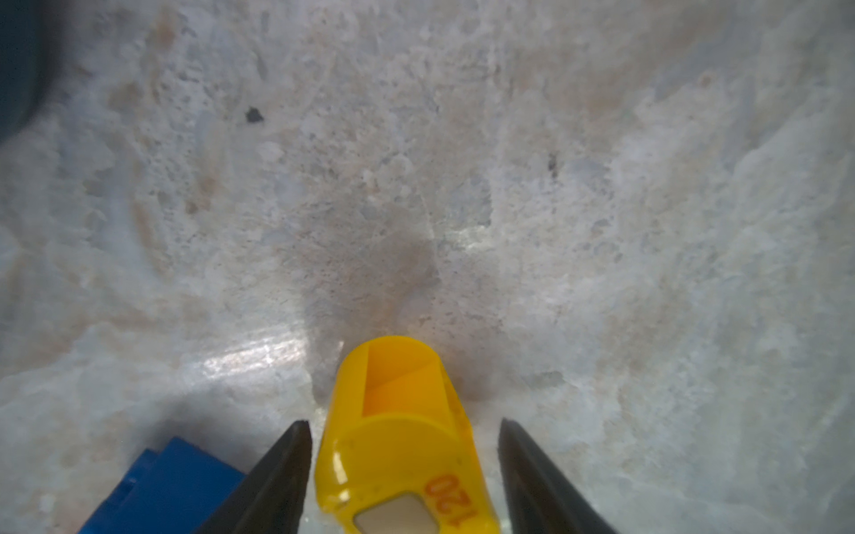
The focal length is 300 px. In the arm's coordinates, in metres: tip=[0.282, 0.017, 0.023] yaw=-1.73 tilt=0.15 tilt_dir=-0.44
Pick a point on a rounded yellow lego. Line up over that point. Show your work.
Rounded yellow lego: at (399, 479)
Where the gripper would land: (402, 438)
Gap right in the picture ≈ -0.001 m
Gap up in the picture ≈ 0.007 m, ignoring height (the point only appears below the landing spot because of the viewpoint)
Picture right, in the arm's axes = (cos(yaw), sin(yaw)) = (cos(-1.73), sin(-1.73)) = (-0.159, -0.987)
Picture up, in the arm's axes = (-sin(yaw), cos(yaw)) = (0.987, -0.159)
Move = gap right · picture right + gap up · picture up = -0.001 · (-0.159, -0.987) + 0.007 · (0.987, -0.159) = (0.007, 0.000) m
Goal = tip + move = (0.282, 0.017) + (0.007, 0.000) = (0.289, 0.017) m
Distance to move = √(0.007² + 0.000²) = 0.007 m
Lined up before the move (within 0.02 m)? 0.007 < 0.02, so yes
